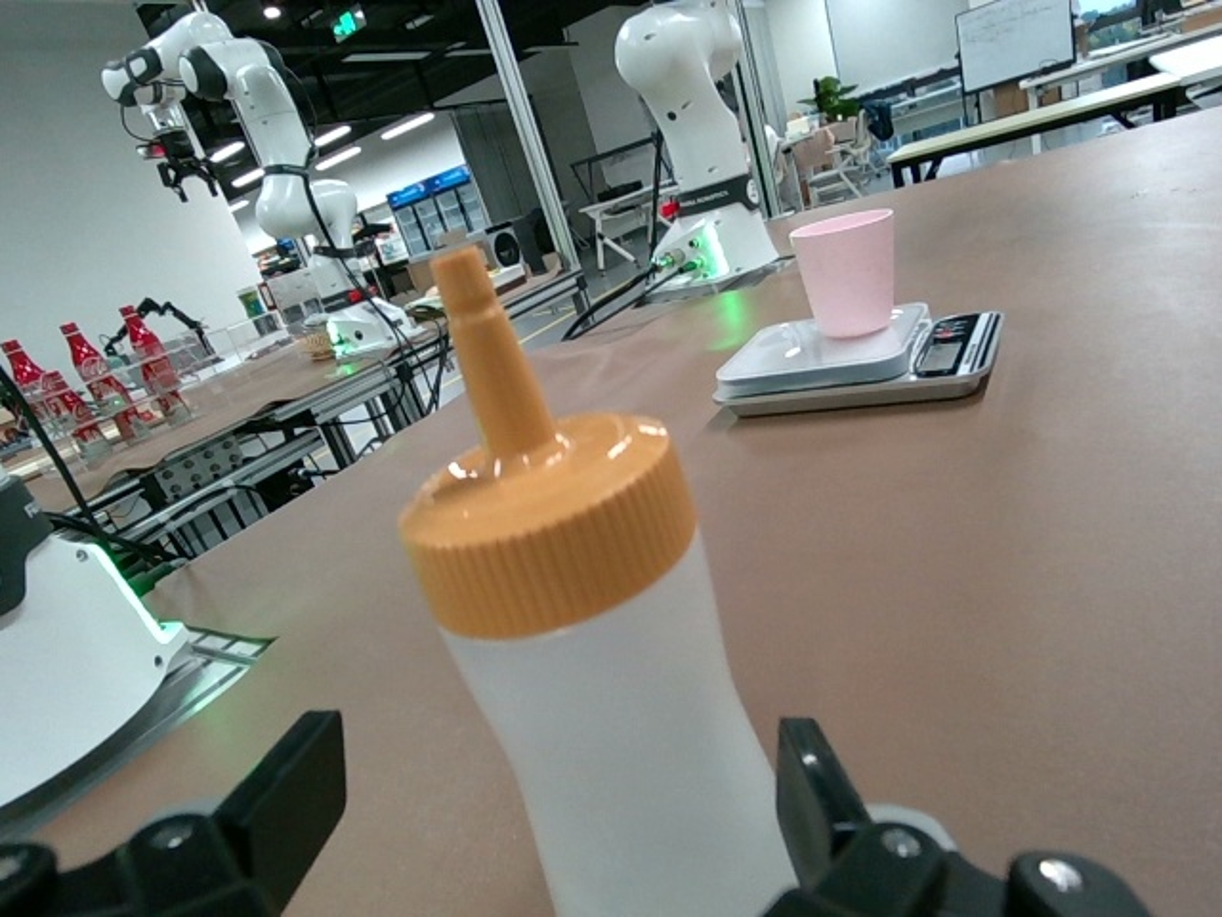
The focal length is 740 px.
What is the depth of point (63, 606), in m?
0.400
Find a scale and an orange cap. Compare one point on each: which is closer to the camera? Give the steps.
Scale: at (791, 367), depth ≈ 54.9 cm
Orange cap: at (545, 526), depth ≈ 11.2 cm
Compare the depths: 11.2 < 54.9
Answer: orange cap
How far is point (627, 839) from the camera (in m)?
0.134
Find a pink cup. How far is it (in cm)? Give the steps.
Location: (846, 253)
Edge pixels: (805, 285), (893, 267)
Size in pixels = √((893 − 805)² + (285 − 267)²) = 90 px
True size ≈ 6.4 cm
Distance from the camera = focal length × true size ÷ size in pixels = 740 × 6.4 ÷ 90 = 52.6 cm
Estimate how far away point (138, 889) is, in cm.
9.6
